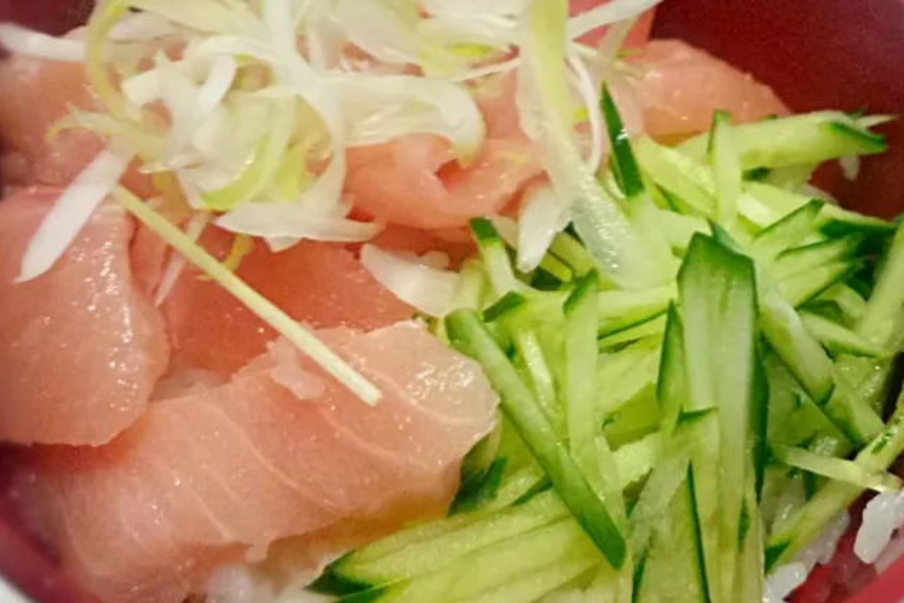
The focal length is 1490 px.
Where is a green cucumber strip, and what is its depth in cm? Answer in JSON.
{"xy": [733, 404], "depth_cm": 18.6}
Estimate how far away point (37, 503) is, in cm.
17.5
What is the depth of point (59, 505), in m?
0.175
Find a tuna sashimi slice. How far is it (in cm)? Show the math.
Pixel: (255, 469)
Edges: (46, 538), (486, 388)
Size in the image = sqrt((486 - 46)**2 + (538 - 388)**2) = 465 px
Real size ~ 5.5 cm
Depth = focal length * real size / size in the image = 1490 * 5.5 / 465 = 17.6 cm
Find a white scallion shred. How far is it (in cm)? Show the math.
Pixel: (250, 298)
Edges: (116, 190), (378, 401)
Size in the image = sqrt((378 - 116)**2 + (401 - 190)**2) = 336 px
Real size ~ 4.1 cm
Depth = focal length * real size / size in the image = 1490 * 4.1 / 336 = 18.2 cm
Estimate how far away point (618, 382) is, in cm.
19.3
